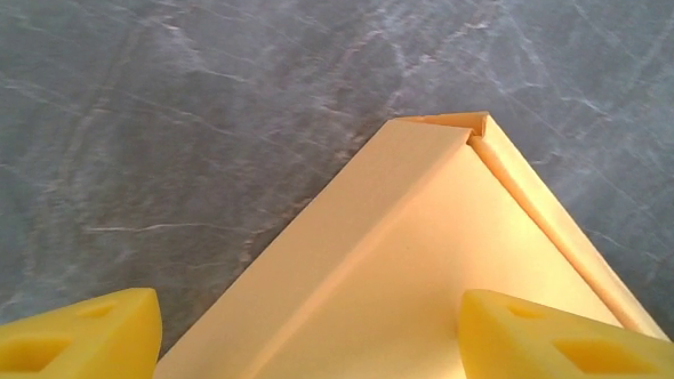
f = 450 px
Can the camera see the box right now? (Y/N) Answer: Y
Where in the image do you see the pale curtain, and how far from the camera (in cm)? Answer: No pale curtain in this image
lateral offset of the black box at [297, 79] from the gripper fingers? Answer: No black box in view
